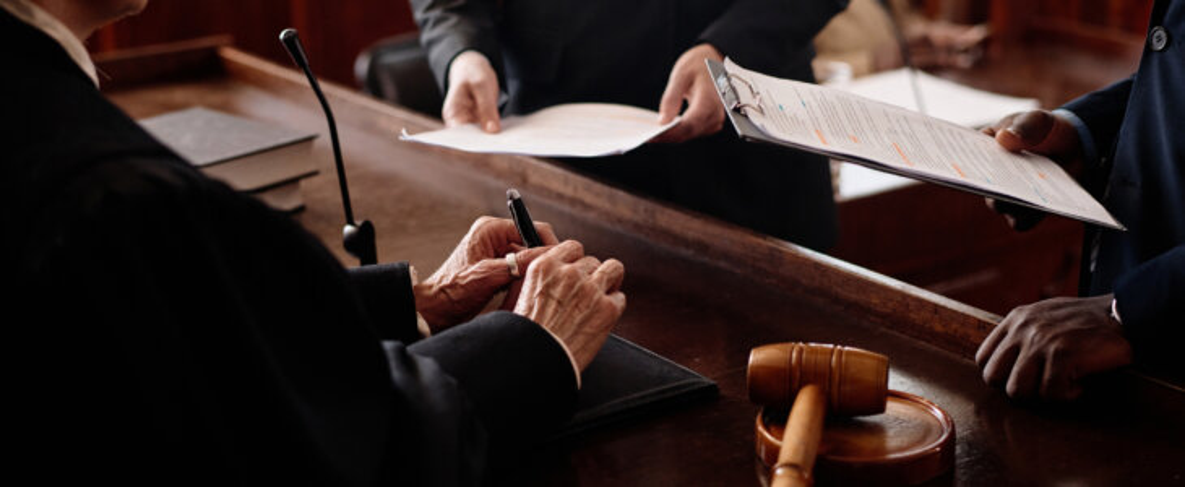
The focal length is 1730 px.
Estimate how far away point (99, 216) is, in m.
0.841
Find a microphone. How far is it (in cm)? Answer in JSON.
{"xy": [353, 229], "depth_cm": 136.9}
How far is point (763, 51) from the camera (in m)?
1.628
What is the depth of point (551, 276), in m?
1.121
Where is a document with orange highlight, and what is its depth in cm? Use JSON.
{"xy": [896, 142], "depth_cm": 120.9}
